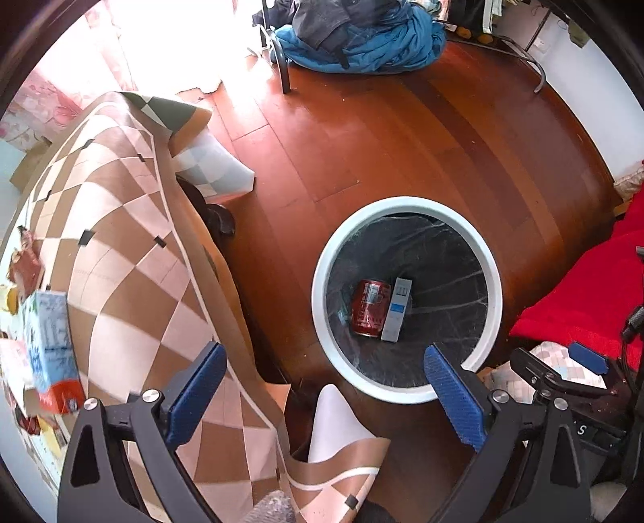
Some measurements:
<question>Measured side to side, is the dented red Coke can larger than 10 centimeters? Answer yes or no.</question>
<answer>No.</answer>
